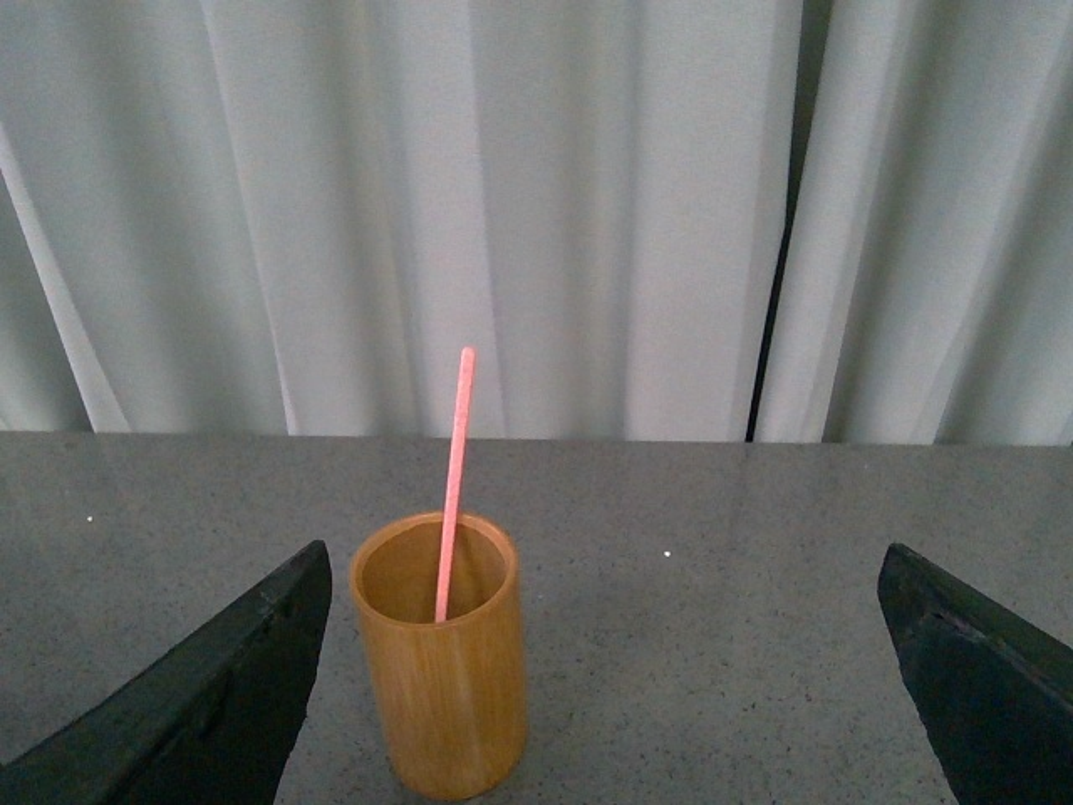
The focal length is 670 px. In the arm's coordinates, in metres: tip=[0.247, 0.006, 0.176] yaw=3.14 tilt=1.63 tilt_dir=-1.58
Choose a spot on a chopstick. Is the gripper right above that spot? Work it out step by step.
Chopstick: pixel (450, 488)
Where the gripper would land: below the image
Error right in the image ≈ -0.056 m
Error up in the image ≈ 0.211 m
Image right, in the arm's axes = (cos(yaw), sin(yaw)) = (cos(3.14), sin(3.14)) = (-1.000, 0.002)
Image up, in the arm's axes = (-sin(yaw), cos(yaw)) = (-0.002, -1.000)
Move = error right * image right + error up * image up = -0.056 * (-1.000, 0.002) + 0.211 * (-0.002, -1.000) = (0.056, -0.211) m
New position = tip + move = (0.247, 0.006) + (0.056, -0.211) = (0.303, -0.205) m
Length of the move = sqrt(0.056^2 + (-0.211)^2) = 0.218 m
Lined up (within 0.02 m)? 0.218 >= 0.02, so no
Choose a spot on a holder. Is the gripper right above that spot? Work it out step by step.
Holder: pixel (440, 688)
Where the gripper would land: below the image
Error right in the image ≈ -0.056 m
Error up in the image ≈ 0.134 m
Image right, in the arm's axes = (cos(yaw), sin(yaw)) = (cos(3.14), sin(3.14)) = (-1.000, 0.002)
Image up, in the arm's axes = (-sin(yaw), cos(yaw)) = (-0.002, -1.000)
Move = error right * image right + error up * image up = -0.056 * (-1.000, 0.002) + 0.134 * (-0.002, -1.000) = (0.056, -0.134) m
New position = tip + move = (0.247, 0.006) + (0.056, -0.134) = (0.303, -0.128) m
Length of the move = sqrt(0.056^2 + (-0.134)^2) = 0.145 m
Lined up (within 0.02 m)? 0.145 >= 0.02, so no
